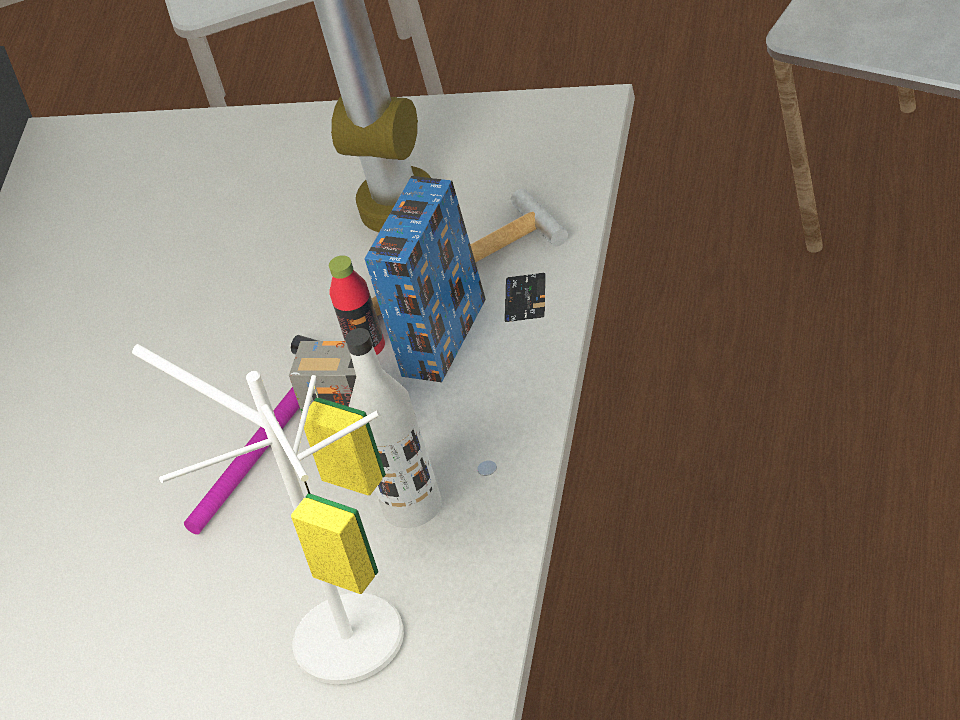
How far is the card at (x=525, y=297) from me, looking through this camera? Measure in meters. ~4.14 meters.
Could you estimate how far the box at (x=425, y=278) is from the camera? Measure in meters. ~3.97 meters.
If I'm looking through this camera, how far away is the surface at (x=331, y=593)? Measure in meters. ~3.70 meters.
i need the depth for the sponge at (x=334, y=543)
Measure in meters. ~3.36 meters.
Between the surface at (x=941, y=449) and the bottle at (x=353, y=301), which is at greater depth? The surface at (x=941, y=449).
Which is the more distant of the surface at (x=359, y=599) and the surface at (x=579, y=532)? The surface at (x=579, y=532).
